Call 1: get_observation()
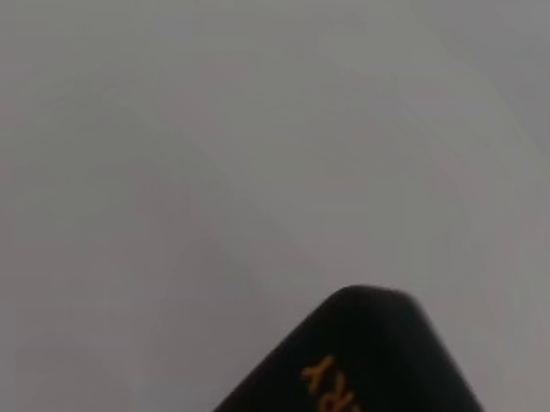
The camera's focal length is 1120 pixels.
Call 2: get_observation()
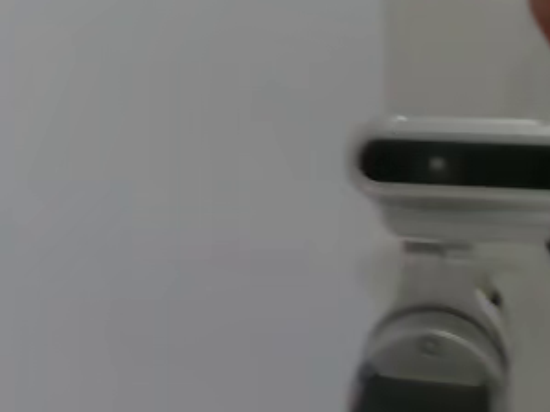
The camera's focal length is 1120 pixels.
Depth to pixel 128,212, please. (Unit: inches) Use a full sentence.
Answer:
Pixel 128,212 is at a depth of 32.3 in.
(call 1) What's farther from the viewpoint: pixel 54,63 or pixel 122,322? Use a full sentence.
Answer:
Between pixel 54,63 and pixel 122,322, the greater distance from the camera belongs to pixel 54,63.
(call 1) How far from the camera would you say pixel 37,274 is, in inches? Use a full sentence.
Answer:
Pixel 37,274 appears at a camera distance of 12.8 in.
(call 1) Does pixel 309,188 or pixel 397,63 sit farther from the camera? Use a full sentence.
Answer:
As for pixel 309,188 and pixel 397,63, the farther away is pixel 397,63.
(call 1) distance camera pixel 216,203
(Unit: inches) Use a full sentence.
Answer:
Seen from the camera, pixel 216,203 lies at a depth of 14.3 in.
